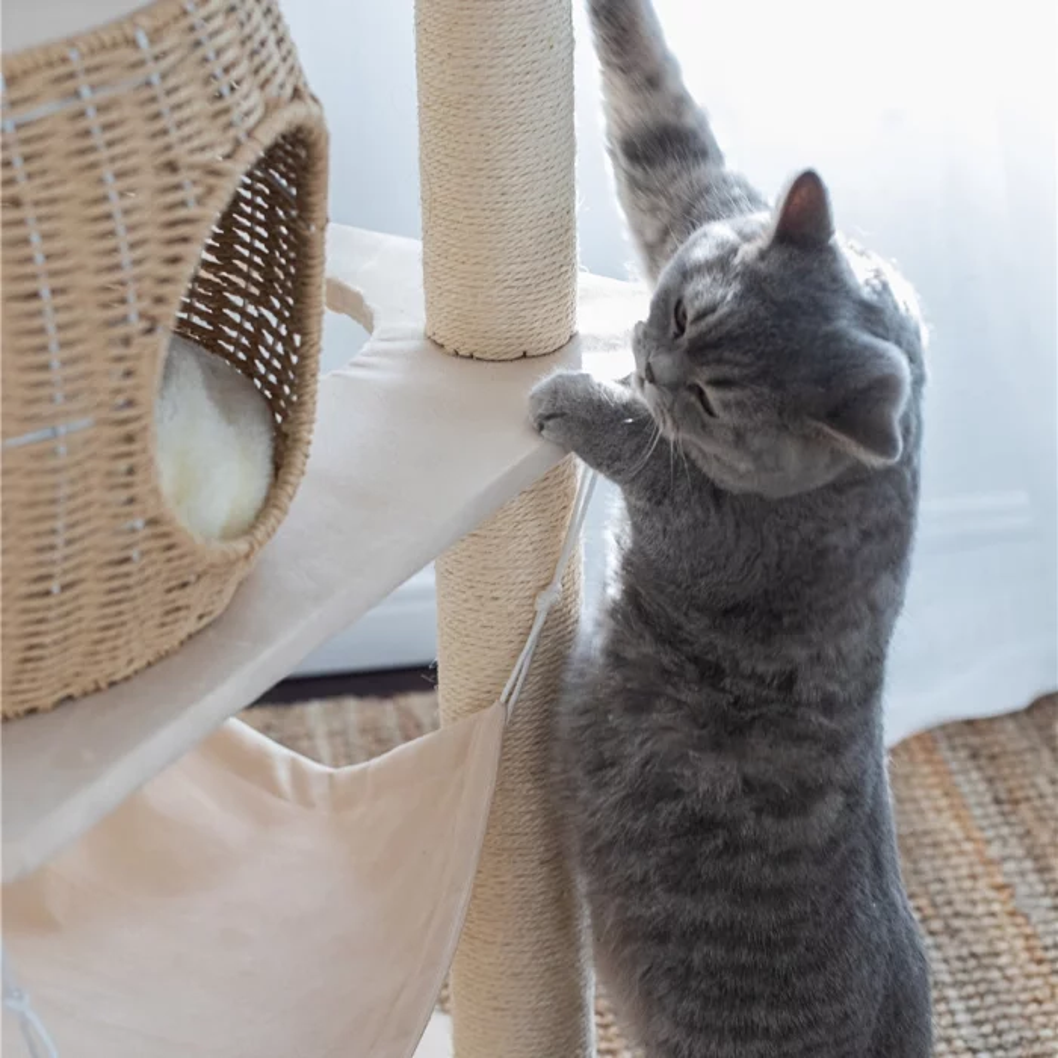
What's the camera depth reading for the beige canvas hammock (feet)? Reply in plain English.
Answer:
That's 4.0 feet.
